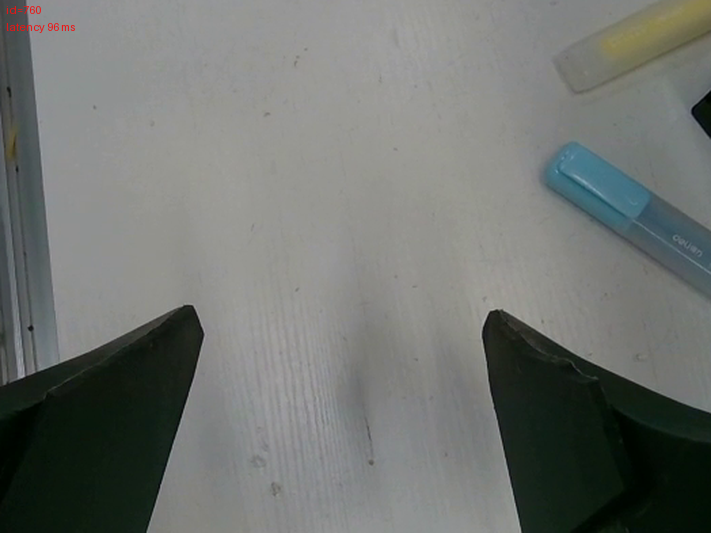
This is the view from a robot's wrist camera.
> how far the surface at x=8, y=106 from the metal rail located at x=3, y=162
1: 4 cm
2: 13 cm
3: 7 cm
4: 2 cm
1
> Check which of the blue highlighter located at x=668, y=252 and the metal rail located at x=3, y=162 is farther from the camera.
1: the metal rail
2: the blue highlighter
1
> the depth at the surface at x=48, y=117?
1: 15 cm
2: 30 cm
2
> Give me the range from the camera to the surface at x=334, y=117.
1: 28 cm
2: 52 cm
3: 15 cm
1
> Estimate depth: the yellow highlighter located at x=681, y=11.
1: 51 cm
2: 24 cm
2
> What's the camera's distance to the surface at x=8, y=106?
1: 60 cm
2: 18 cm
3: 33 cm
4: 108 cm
3
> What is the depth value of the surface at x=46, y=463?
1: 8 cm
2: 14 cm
1
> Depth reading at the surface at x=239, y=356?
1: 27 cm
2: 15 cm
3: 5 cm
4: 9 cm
1
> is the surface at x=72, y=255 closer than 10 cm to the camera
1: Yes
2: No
2
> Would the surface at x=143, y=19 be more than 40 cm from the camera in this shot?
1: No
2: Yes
1
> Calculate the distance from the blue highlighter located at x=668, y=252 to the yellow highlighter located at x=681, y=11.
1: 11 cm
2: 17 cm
1
